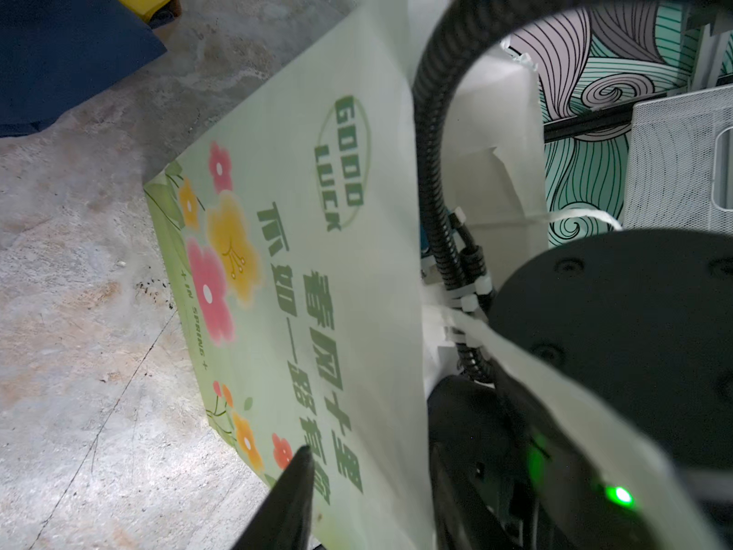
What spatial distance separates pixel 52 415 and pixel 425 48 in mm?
309

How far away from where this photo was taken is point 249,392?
17.9 centimetres

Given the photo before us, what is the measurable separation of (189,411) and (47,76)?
243mm

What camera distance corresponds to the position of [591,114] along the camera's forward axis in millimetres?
681

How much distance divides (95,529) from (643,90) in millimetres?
989

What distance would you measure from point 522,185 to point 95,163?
0.962 feet

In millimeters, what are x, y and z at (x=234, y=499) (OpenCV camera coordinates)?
(-134, 214, 311)

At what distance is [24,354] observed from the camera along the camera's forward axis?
0.21 meters

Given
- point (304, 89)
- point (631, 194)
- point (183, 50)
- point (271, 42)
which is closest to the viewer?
point (304, 89)

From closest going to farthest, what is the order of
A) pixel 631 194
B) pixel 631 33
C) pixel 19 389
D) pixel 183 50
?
pixel 19 389 < pixel 183 50 < pixel 631 33 < pixel 631 194

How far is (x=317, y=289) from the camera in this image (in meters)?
0.11

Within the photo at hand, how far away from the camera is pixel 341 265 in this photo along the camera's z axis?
9.4 cm

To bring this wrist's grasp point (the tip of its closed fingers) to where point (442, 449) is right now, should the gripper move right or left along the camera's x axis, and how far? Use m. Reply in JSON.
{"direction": "right", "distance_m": 0.021}

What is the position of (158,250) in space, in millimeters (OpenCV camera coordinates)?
(-174, -19, 263)

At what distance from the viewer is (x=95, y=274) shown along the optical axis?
0.769 ft

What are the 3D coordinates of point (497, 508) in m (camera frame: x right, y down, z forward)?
(0.049, 0.081, 0.112)

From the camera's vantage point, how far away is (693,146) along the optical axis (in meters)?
0.52

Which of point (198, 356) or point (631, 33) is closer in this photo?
point (198, 356)

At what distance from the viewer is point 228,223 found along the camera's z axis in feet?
0.51

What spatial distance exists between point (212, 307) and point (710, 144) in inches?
30.50

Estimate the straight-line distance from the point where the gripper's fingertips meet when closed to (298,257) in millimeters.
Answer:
67

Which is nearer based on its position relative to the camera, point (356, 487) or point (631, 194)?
point (356, 487)

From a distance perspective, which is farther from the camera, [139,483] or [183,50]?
[183,50]

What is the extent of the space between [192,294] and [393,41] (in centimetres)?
21.6

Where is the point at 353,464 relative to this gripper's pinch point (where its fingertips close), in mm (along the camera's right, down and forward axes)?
(-6, 11, 17)

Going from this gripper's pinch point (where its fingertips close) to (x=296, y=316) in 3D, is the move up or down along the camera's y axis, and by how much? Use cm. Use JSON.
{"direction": "up", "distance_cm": 3.8}

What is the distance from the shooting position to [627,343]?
51mm
